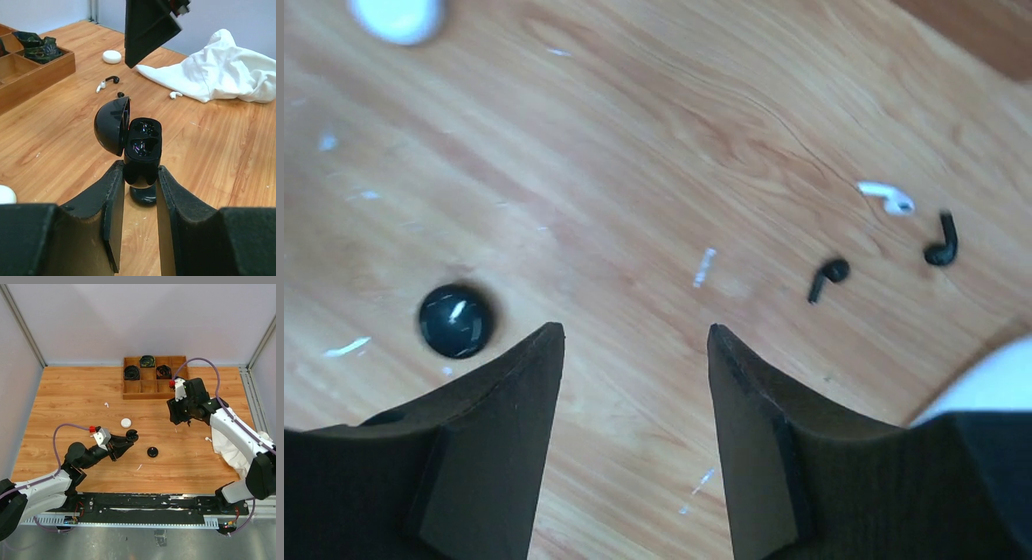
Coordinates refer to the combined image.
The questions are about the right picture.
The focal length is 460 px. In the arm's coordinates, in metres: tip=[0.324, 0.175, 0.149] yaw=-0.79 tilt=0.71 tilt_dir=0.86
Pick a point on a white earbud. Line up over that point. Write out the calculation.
White earbud: at (886, 196)
Spot straight below the gripper: (658, 273)
Offset right in the picture ≈ 0.136 m
Offset up in the picture ≈ 0.049 m
Picture right, in the arm's axes = (cos(yaw), sin(yaw)) = (cos(-0.79), sin(-0.79)) = (0.704, -0.710)
Picture up, in the arm's axes = (-sin(yaw), cos(yaw)) = (0.710, 0.704)
Move = offset right × picture right + offset up × picture up = 0.136 × (0.704, -0.710) + 0.049 × (0.710, 0.704) = (0.131, -0.062) m
Goal = tip + move = (0.324, 0.175) + (0.131, -0.062) = (0.455, 0.113) m
Distance to move = √(0.131² + (-0.062)²) = 0.145 m
Lined up before the move (within 0.02 m)? 0.145 ≥ 0.02, so no
